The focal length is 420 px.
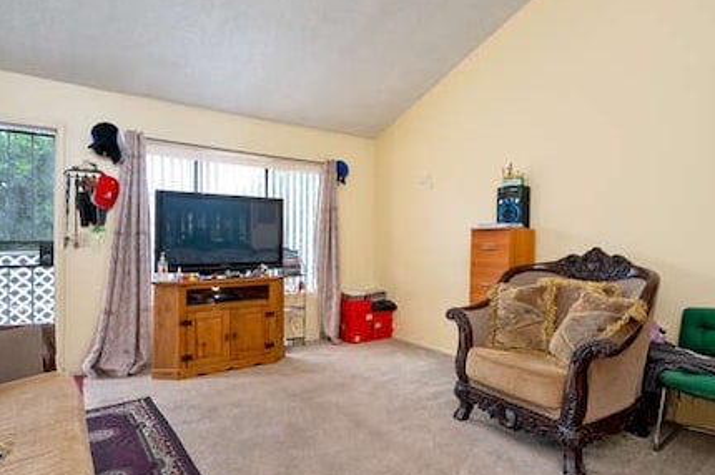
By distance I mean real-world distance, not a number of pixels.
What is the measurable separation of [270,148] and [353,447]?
10.8 feet

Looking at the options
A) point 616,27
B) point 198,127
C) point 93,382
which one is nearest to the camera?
point 616,27

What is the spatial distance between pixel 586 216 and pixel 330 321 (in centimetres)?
294

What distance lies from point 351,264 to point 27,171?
10.7 feet

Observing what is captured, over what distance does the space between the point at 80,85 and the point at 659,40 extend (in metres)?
4.53

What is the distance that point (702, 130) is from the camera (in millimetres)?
2496

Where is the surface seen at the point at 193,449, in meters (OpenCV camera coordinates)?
(-0.88, 1.16, 2.42)

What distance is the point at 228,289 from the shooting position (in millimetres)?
4000

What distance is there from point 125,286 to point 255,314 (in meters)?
1.11

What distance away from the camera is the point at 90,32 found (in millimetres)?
3289

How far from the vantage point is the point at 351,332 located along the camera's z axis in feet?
15.8

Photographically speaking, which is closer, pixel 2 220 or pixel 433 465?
pixel 433 465

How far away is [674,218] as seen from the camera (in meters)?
2.63

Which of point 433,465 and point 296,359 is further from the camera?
point 296,359

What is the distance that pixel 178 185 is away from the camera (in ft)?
14.3

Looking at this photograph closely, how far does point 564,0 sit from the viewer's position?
3.27 m

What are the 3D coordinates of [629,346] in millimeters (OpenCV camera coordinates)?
(1480, 589, 2160)

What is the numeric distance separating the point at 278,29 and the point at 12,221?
2.98 metres

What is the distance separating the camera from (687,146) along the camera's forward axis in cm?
257

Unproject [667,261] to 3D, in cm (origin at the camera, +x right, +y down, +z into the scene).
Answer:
(210, 16, 267)

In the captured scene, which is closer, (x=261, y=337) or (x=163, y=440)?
(x=163, y=440)

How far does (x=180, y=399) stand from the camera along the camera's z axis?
3.19 m

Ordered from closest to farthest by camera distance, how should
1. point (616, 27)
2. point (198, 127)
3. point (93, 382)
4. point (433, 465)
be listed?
point (433, 465)
point (616, 27)
point (93, 382)
point (198, 127)
